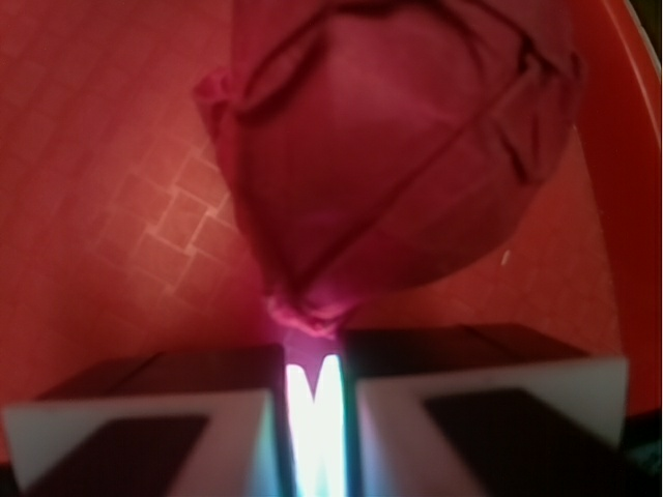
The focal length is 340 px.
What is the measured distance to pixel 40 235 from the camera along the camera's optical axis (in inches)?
2.44

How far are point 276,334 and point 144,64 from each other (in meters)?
0.059

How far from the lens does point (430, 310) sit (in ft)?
0.233

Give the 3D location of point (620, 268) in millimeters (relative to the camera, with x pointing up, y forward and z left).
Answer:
(-4, 74, -71)

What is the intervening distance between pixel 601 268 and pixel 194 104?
98mm

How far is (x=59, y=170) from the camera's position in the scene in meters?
0.062

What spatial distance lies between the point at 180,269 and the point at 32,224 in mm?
30

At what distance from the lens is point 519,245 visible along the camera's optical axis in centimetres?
7.4

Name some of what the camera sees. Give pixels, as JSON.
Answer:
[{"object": "red paper", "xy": [398, 155]}]

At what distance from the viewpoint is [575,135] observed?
0.243 feet

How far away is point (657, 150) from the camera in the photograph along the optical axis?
0.063 metres

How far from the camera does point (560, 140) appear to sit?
0.242 feet

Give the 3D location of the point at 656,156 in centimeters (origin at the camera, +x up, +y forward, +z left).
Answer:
(2.0, 6.3, -7.2)

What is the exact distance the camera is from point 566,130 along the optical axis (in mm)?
74

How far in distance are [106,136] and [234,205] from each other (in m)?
0.028
